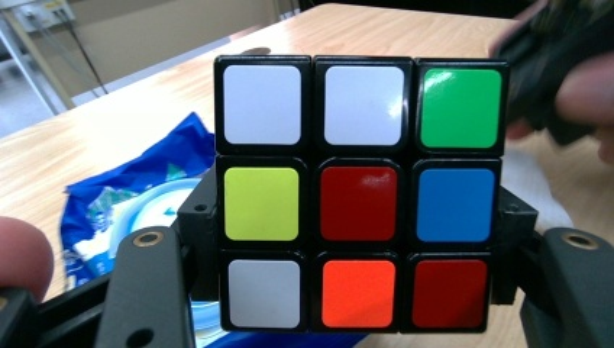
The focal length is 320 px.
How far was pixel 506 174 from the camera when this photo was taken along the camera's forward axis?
0.699 feet

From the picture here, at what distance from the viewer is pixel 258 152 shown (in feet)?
0.224

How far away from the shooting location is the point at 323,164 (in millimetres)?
68

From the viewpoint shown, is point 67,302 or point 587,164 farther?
point 587,164

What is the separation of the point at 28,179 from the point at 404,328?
35.6 cm

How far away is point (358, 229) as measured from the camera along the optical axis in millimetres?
70

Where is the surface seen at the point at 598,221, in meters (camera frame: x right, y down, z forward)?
(0.167, 0.027, 0.178)

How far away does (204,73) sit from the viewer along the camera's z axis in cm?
42.8

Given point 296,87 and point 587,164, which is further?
point 587,164

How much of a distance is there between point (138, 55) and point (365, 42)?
134.5 centimetres

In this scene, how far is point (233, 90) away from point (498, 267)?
0.074 metres

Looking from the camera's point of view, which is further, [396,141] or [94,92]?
[94,92]

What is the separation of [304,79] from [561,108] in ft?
0.412

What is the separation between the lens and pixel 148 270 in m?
0.061

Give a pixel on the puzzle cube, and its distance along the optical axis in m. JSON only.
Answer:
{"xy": [358, 193], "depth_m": 0.068}

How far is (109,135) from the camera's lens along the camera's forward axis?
0.332 m

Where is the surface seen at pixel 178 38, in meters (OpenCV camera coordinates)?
(-0.620, -0.657, 1.514)

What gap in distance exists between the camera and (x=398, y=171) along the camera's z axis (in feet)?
0.220
